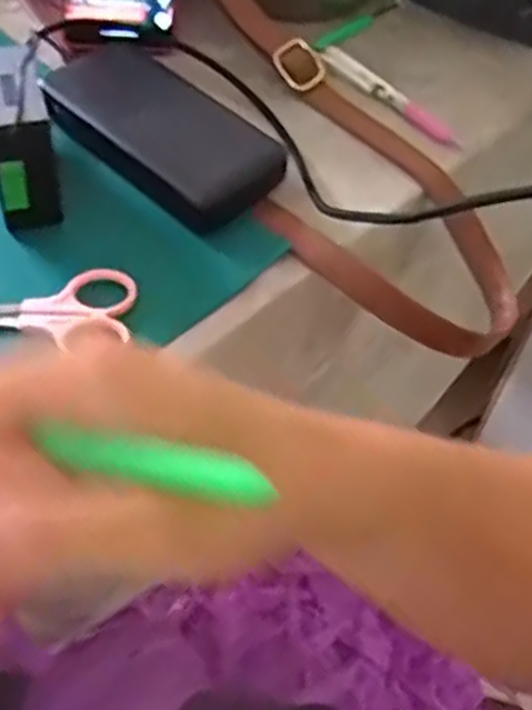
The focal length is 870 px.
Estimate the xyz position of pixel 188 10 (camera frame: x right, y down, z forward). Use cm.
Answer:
(-5.3, -23.5, 57.3)

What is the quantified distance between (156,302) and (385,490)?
219 mm

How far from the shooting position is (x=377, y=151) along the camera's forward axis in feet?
1.767

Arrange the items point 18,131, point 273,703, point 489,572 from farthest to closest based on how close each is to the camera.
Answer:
1. point 273,703
2. point 18,131
3. point 489,572

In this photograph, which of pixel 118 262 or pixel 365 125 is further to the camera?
pixel 365 125

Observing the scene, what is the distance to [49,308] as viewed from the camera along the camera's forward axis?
0.436 m

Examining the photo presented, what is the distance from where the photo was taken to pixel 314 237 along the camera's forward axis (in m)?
0.479

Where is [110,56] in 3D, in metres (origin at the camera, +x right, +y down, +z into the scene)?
(-0.100, -0.192, 0.540)

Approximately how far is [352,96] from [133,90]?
0.485ft

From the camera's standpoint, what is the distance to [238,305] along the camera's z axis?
45.9cm

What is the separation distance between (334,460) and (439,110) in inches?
16.01

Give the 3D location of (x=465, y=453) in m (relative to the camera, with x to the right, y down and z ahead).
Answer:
(0.077, 0.038, 0.340)

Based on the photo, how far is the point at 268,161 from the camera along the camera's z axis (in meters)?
0.492

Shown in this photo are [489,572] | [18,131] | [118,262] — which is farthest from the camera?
[118,262]

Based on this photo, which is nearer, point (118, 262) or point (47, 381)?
point (47, 381)

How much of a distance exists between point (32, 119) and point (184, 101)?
118 millimetres

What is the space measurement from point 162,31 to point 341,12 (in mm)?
148

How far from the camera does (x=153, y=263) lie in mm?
467

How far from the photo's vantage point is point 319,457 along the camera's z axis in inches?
9.85

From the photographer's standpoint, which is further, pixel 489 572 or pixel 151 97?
pixel 151 97

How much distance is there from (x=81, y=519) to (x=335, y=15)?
521 millimetres

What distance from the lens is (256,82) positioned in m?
0.568

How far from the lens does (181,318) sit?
0.455m
